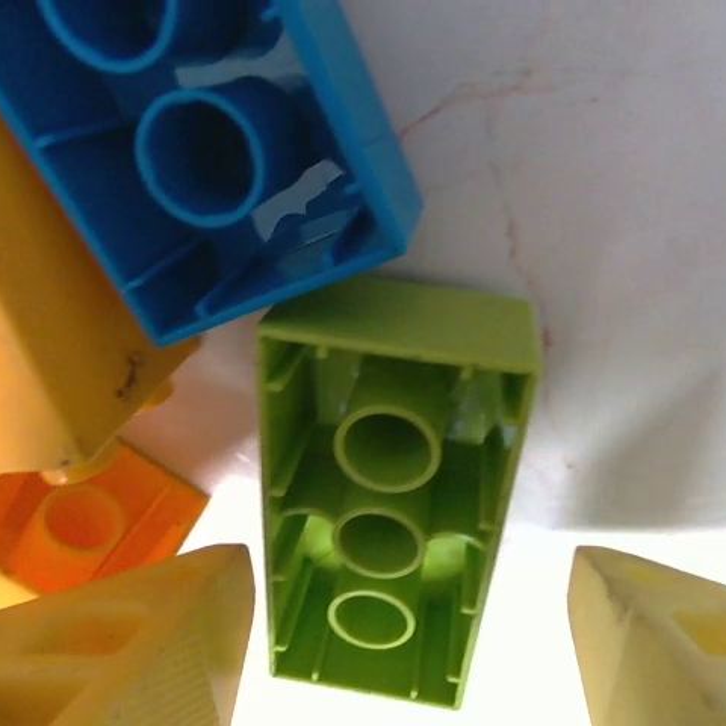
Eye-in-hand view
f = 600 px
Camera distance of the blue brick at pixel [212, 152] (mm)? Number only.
69
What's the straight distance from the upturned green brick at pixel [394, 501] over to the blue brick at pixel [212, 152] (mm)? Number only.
48
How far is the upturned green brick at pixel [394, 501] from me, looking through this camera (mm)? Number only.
78
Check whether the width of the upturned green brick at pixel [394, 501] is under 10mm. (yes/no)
no
